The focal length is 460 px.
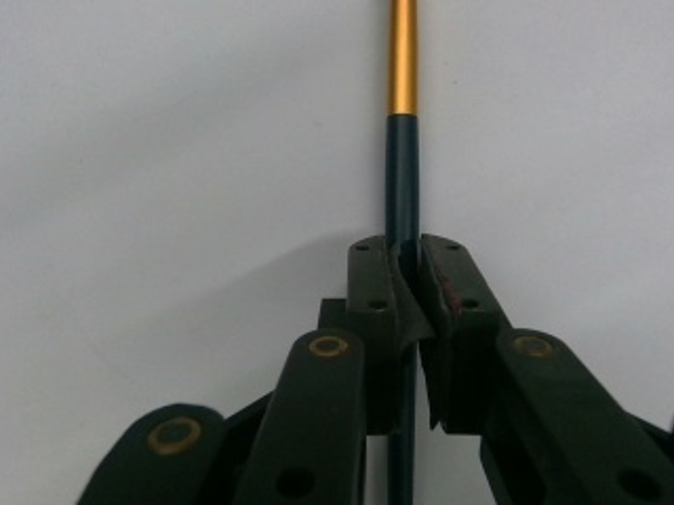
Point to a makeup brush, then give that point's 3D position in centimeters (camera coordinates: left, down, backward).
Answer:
(401, 158), at (-1.5, -2.1, -10.2)

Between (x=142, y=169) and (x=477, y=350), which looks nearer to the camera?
(x=477, y=350)

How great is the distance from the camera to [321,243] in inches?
4.50

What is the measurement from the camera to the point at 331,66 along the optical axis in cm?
11.7

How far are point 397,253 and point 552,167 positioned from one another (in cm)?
5.0

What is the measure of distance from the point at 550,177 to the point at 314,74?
0.213 feet

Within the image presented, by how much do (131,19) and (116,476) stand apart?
11.4 cm

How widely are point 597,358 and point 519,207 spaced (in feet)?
0.136

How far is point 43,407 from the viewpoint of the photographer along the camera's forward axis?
4.56 inches

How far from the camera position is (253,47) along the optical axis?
11.9cm

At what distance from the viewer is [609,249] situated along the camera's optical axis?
0.358 ft

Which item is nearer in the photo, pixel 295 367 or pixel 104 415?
pixel 295 367

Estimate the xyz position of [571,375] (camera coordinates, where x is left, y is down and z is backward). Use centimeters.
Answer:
(-3.2, 1.7, -6.1)

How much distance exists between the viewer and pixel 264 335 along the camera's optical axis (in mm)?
114

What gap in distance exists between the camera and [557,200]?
0.111m

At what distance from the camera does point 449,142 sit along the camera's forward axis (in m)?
0.114

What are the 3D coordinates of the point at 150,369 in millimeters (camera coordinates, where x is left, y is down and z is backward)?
(46, 29, -115)

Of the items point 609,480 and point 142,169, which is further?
point 142,169
